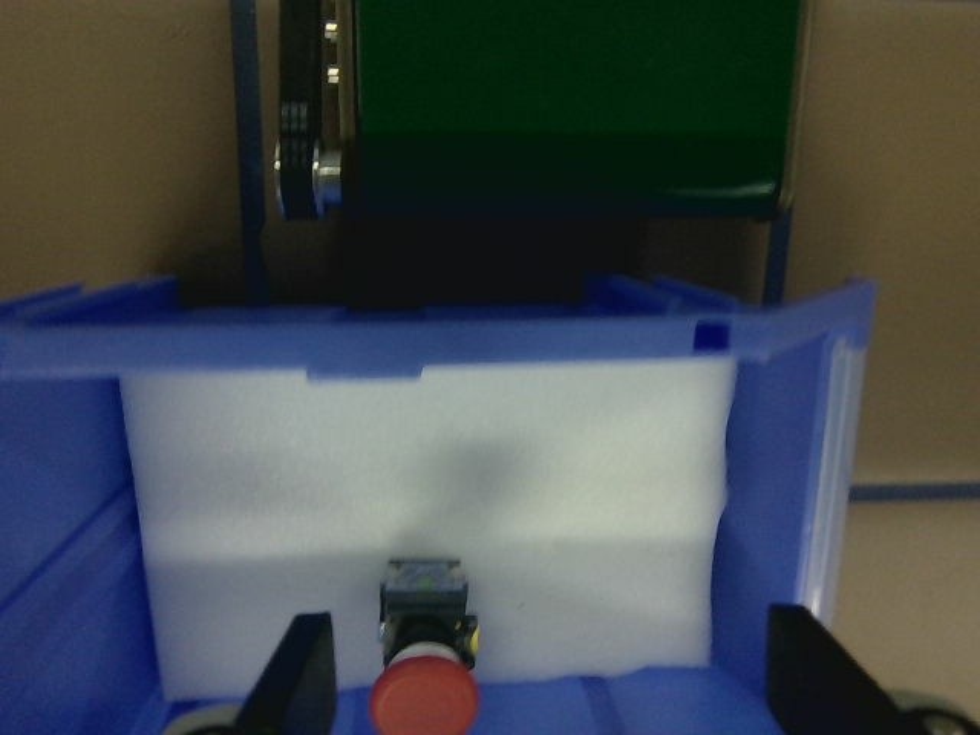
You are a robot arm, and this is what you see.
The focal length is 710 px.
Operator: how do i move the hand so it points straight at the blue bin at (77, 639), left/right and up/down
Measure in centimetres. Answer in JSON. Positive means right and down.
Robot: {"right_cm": -16.3, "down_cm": 5.1}
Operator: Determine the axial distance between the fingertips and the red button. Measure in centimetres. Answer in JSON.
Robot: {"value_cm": 9.1}
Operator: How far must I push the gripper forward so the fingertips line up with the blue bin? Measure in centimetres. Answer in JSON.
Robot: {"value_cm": 9.1}
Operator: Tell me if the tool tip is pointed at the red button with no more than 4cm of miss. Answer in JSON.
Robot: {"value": false}
